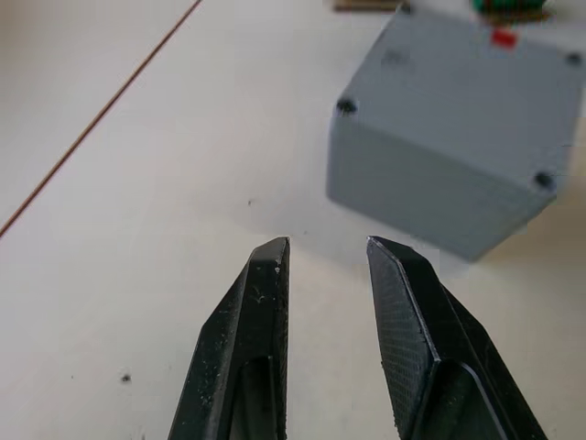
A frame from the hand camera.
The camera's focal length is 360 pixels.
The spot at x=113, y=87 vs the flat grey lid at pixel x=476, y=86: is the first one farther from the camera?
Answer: yes
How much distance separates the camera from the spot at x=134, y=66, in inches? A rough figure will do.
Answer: 8 in
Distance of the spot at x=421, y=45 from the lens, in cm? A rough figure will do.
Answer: 14 cm
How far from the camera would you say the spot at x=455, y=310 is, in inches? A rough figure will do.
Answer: 3 in
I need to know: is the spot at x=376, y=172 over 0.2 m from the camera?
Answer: no
